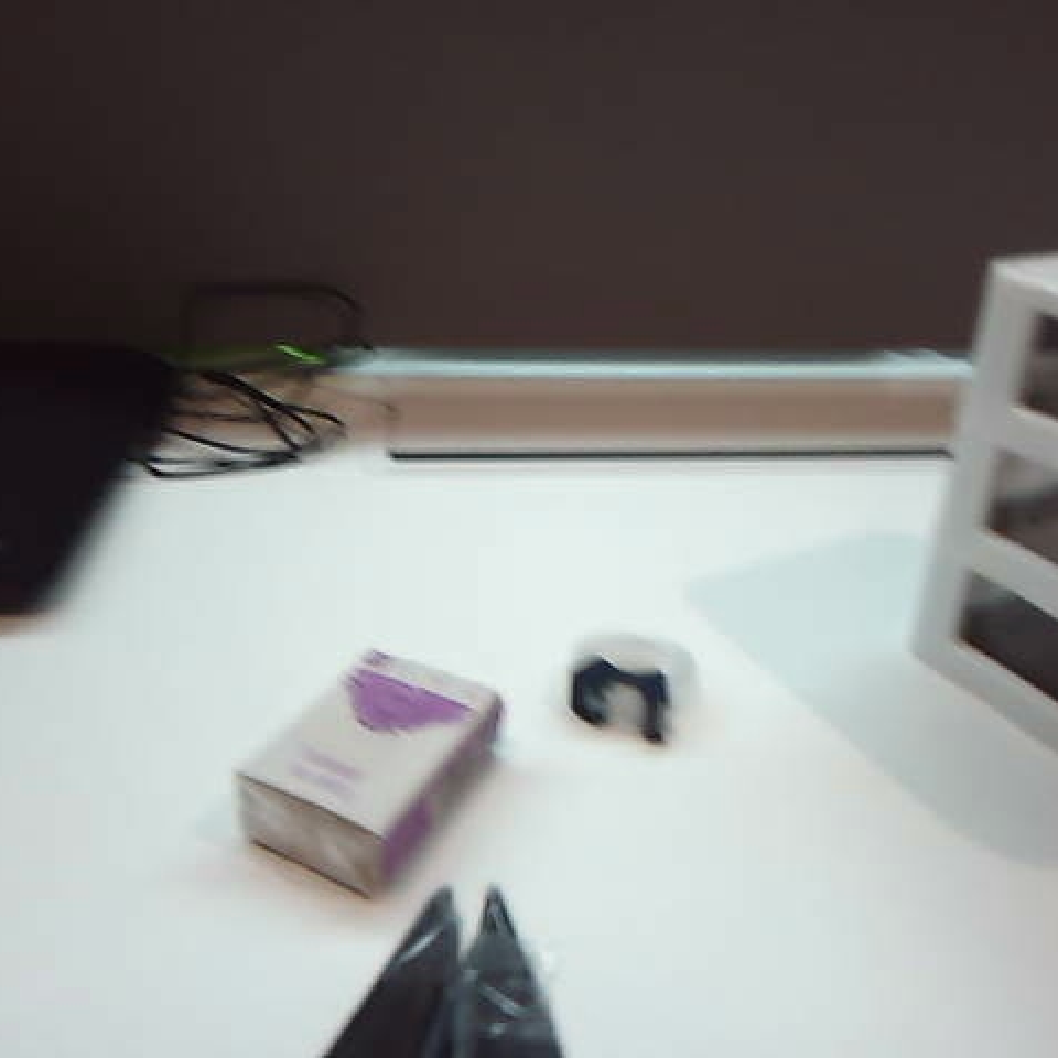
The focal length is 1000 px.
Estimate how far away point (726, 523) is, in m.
0.513
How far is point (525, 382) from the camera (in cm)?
66.9
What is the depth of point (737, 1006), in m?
0.270
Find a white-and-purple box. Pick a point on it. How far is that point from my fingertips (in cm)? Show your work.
Where the fingertips would meet: pixel (469, 932), depth ≈ 9.5 cm
White-and-purple box: pixel (344, 794), depth ≈ 29.2 cm
Forward = object depth - fingertip depth = 29.2 - 9.5 = 19.7 cm
Right of the fingertips ≈ -5.6 cm
Down from the fingertips ≈ 3.9 cm
Total distance = sqrt(forward^2 + right^2 + down^2) = sqrt(19.7^2 + (-5.6)^2 + 3.9^2) = 20.8 cm
